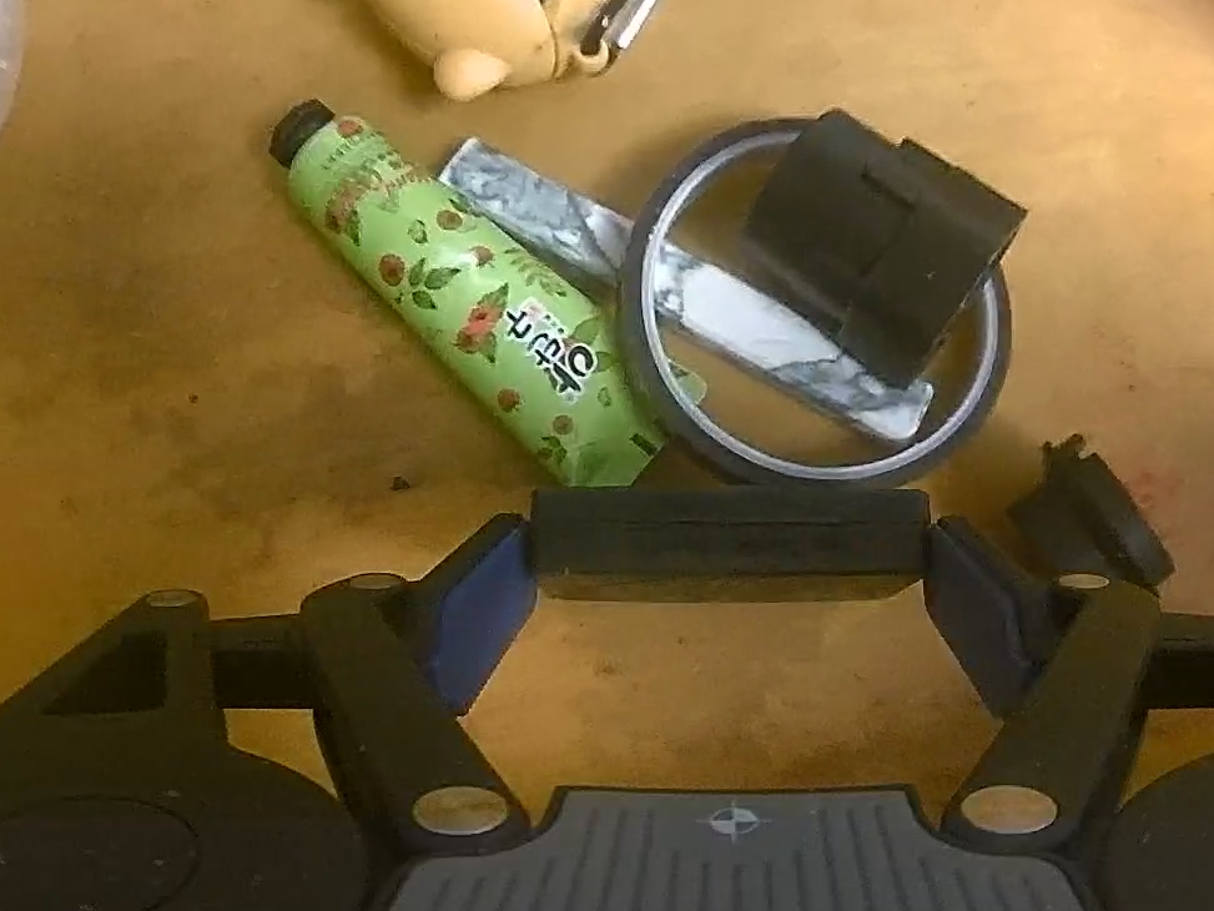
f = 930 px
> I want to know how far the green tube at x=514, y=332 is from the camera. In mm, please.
182 millimeters
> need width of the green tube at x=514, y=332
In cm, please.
2.8 centimeters
